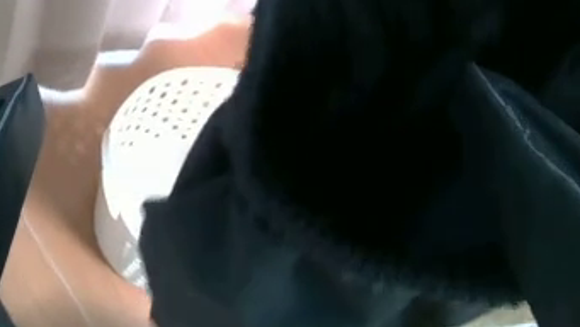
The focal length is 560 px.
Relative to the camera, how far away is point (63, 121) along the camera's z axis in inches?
48.45

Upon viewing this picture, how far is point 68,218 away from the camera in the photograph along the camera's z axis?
114.3 centimetres

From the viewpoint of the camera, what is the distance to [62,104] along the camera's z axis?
4.092ft

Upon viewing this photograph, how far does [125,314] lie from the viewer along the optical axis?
3.677 feet

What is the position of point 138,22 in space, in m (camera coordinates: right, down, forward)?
(-0.330, -0.304, 1.144)

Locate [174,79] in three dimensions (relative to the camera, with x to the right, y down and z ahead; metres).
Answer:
(-0.212, -0.153, 0.974)

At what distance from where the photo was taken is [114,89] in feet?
4.316

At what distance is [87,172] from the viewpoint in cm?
120.3

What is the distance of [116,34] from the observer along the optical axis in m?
1.134

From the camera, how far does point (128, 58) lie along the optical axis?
1291 millimetres

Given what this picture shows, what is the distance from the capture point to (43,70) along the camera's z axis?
3.398 feet

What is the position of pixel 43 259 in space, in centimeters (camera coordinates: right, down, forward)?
(-50.5, 19.8, 108.4)
